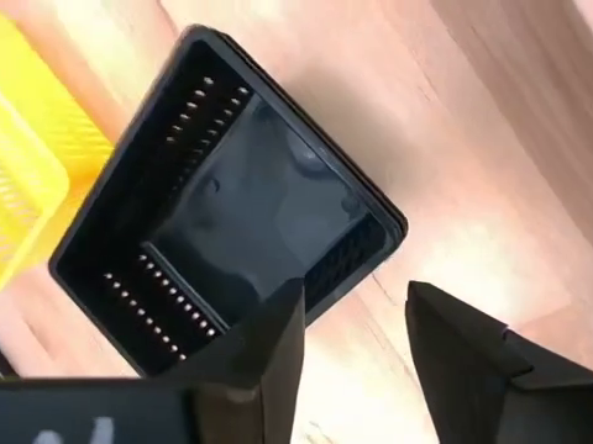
(1) How long would a straight line from pixel x=526, y=315 to pixel x=82, y=164 be? Report lengths in cm.
Solution: 25.3
(2) Is it the case that pixel x=526, y=315 lies farther from the camera than pixel x=201, y=299? (Y/N)
Solution: N
(3) Pixel x=268, y=70 is how far from the camera? Report lengths in cm.
Solution: 21.6
(4) Ranking pixel x=323, y=329 and pixel x=412, y=250 by distance from the camera, which comes out farther?
Solution: pixel x=323, y=329
(5) hey which is further back, pixel x=460, y=157 or pixel x=82, y=164
Solution: pixel x=82, y=164
(6) Distance from pixel x=323, y=329 to pixel x=460, y=157? Report lengths in cm.
Solution: 12.8
